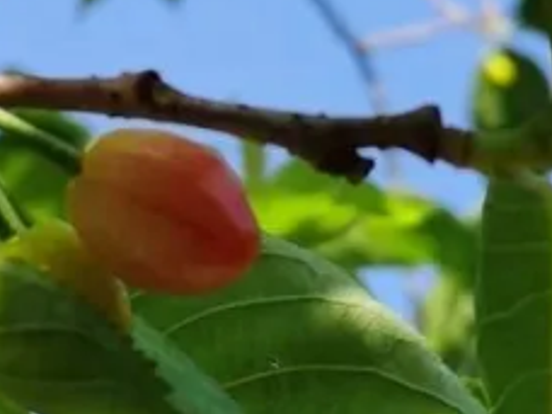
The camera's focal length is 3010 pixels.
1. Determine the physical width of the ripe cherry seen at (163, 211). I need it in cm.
1.4
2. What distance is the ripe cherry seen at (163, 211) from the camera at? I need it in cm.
27.1
